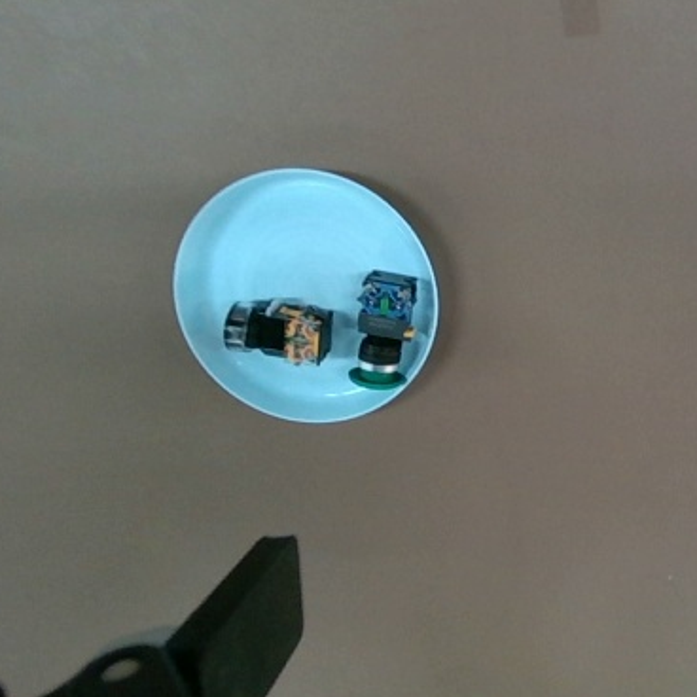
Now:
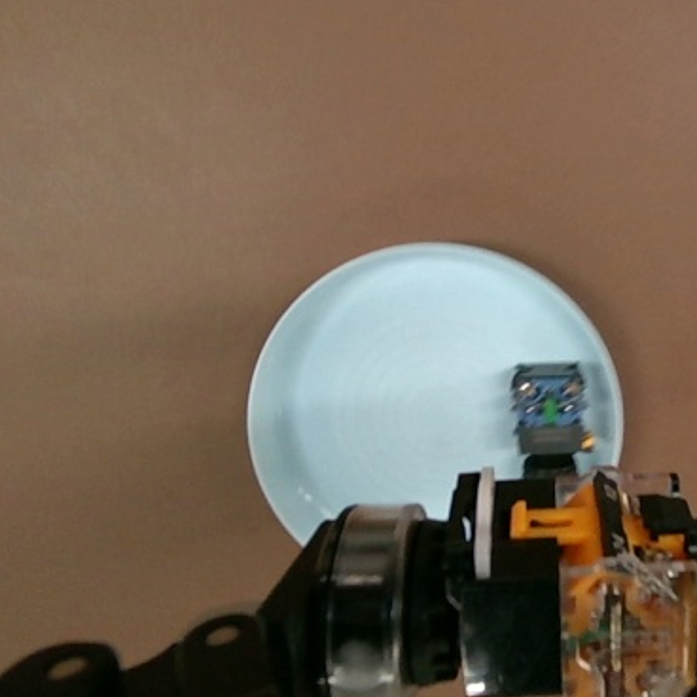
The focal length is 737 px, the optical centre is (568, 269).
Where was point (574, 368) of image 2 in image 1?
[412, 281]
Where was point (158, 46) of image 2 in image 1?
out of view
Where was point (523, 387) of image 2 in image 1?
[368, 286]
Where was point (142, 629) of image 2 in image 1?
[81, 412]
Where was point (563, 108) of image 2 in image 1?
[429, 90]
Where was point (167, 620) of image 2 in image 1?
[100, 409]
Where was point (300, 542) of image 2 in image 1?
[199, 368]
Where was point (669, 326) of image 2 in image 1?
[486, 262]
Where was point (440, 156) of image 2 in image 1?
[335, 110]
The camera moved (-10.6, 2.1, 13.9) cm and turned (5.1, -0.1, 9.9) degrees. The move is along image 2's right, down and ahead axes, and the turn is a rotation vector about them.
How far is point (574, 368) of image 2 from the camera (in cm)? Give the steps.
Match in image 1: (412, 281)
Lens distortion: small
With the camera's turn undone = (412, 281) rotated by (-5.1, 0.1, -9.9) degrees = (422, 373)
Parallax in x = 422 - 574 = -152 px
Pixels from centre = 422 - 568 = -146 px
Depth = (focal length · move right - pixels from centre · move ahead) / parallax = (737 · (-10.6) - (-146) · 13.9) / (-152) = (-7812.2 - (-2029.4)) / (-152) = -5782.8 / (-152) = 38.0 cm
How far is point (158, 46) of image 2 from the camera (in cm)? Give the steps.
Match in image 1: out of view, so can't triangulate
Estimated depth ≈ 35.4 cm
